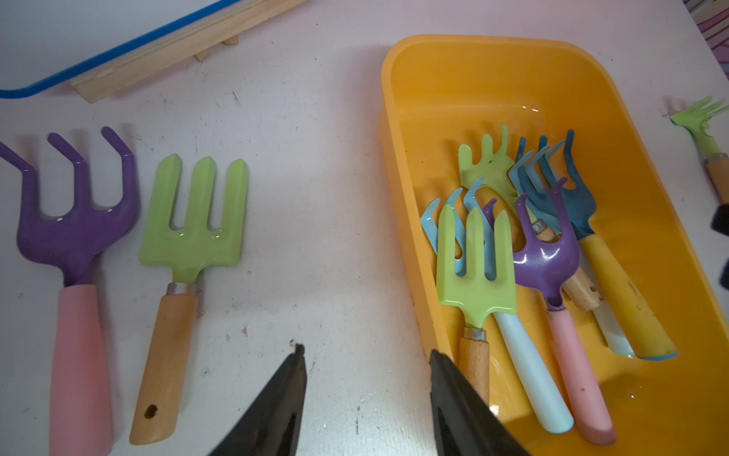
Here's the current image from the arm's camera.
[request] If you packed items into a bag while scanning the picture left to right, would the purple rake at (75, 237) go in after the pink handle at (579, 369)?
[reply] no
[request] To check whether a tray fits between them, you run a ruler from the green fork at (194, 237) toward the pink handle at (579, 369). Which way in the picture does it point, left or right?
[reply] right
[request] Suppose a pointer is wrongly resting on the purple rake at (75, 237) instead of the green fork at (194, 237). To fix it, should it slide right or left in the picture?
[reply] right
